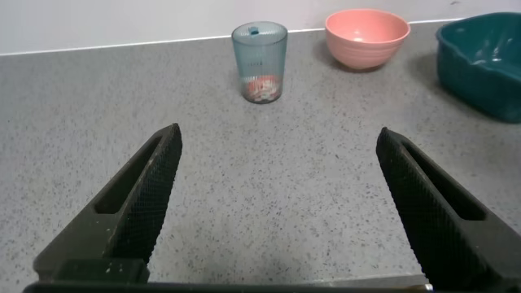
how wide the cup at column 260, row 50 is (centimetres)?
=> 7 cm
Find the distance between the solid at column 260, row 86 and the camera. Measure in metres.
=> 0.42 m
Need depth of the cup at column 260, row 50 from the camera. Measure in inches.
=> 15 in
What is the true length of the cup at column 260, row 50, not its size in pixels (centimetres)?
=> 13 cm
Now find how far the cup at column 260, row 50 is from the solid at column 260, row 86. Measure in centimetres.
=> 6 cm
